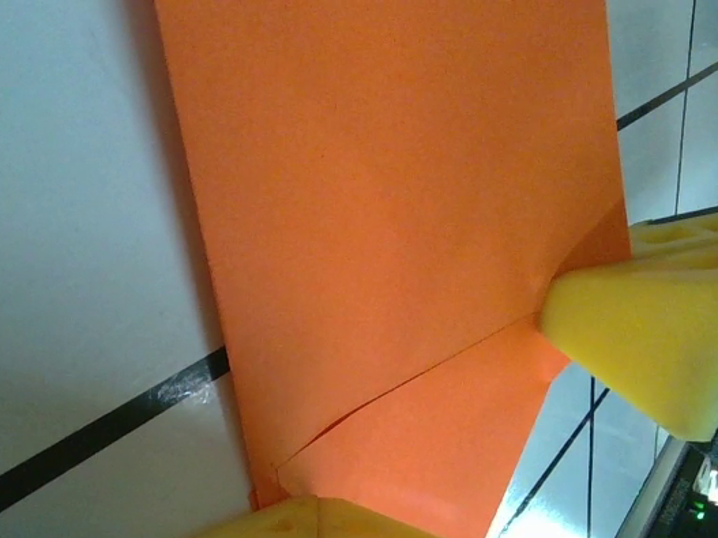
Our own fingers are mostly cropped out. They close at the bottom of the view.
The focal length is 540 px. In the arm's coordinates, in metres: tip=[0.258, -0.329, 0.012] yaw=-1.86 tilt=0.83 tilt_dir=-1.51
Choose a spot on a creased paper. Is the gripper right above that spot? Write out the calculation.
Creased paper: pixel (402, 260)
Where the gripper would land: (307, 523)
Gap right in the picture ≈ 0.022 m
Gap up in the picture ≈ 0.045 m
Picture right, in the arm's axes = (cos(yaw), sin(yaw)) = (cos(-1.86), sin(-1.86)) = (-0.285, -0.958)
Picture up, in the arm's axes = (-sin(yaw), cos(yaw)) = (0.958, -0.285)
Move = gap right × picture right + gap up × picture up = 0.022 × (-0.285, -0.958) + 0.045 × (0.958, -0.285) = (0.037, -0.034) m
Goal = tip + move = (0.258, -0.329) + (0.037, -0.034) = (0.295, -0.363) m
Distance to move = √(0.037² + (-0.034)²) = 0.050 m
Lined up (within 0.02 m)? 0.050 ≥ 0.02, so no
